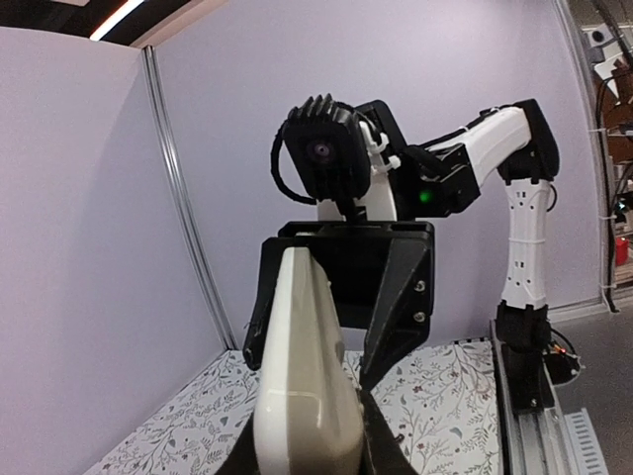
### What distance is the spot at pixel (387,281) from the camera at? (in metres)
0.161m.

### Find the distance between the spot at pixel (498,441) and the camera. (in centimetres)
37.8cm.

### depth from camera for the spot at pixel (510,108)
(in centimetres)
37.8cm.

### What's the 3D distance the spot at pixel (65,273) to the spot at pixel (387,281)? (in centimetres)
68.3cm.

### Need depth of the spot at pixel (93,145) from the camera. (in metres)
0.666m.

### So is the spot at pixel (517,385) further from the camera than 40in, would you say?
No.

